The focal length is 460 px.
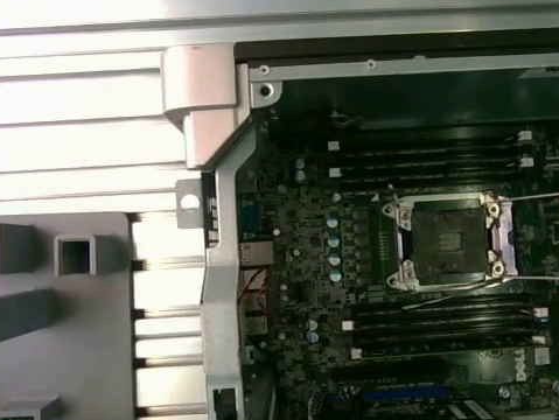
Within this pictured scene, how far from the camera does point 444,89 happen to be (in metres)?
0.25

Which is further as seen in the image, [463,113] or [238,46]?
[463,113]

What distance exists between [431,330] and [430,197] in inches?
4.07

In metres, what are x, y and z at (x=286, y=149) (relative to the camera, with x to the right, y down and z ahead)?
(0.006, -0.047, 0.364)

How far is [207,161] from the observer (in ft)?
0.72

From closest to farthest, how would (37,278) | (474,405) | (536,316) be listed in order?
(474,405) → (536,316) → (37,278)

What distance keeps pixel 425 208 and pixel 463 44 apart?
164 millimetres

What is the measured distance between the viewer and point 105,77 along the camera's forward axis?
39.6 cm

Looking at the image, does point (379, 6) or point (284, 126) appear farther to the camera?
point (379, 6)

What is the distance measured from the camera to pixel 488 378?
1.135ft

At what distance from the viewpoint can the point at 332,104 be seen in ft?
0.94

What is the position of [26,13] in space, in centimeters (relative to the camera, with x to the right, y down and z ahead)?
(-21.1, -16.4, 40.2)

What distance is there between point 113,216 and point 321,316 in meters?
0.18

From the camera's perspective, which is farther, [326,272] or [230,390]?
[326,272]

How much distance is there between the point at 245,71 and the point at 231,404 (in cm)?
15.2

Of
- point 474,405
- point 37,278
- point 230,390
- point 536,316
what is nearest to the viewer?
point 230,390

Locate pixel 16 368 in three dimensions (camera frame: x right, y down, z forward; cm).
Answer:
(-21.0, 12.7, 37.5)

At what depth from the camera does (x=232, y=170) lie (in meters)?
0.23

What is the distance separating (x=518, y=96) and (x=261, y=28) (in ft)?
0.70

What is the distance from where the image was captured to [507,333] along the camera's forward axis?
0.34 m

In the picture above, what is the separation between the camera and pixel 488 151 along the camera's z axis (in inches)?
14.02

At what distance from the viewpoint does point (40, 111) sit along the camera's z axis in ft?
1.30

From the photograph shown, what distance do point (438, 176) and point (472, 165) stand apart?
0.03 metres
